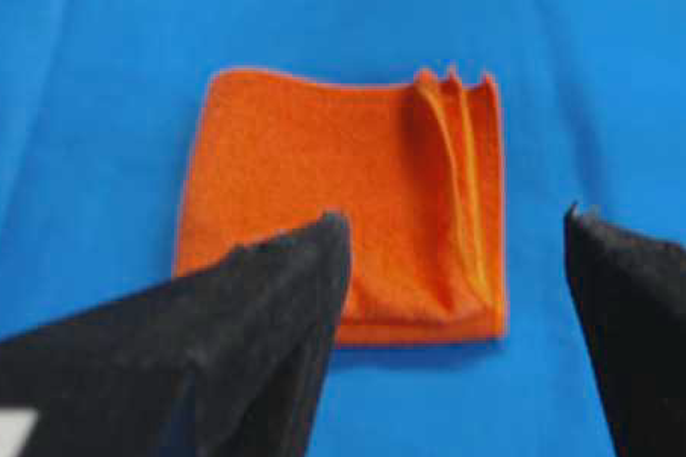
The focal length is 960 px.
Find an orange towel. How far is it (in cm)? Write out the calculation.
Position in the image: (399, 158)
Edge pixels: (182, 207), (502, 207)
Size in pixels = 502 - 182 = 320 px
Physical size ≈ 14.9 cm
Distance from the camera = focal length * physical size / size in pixels = 960 * 14.9 / 320 = 44.7 cm
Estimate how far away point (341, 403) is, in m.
0.39
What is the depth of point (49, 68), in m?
0.52
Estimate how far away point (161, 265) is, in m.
0.43
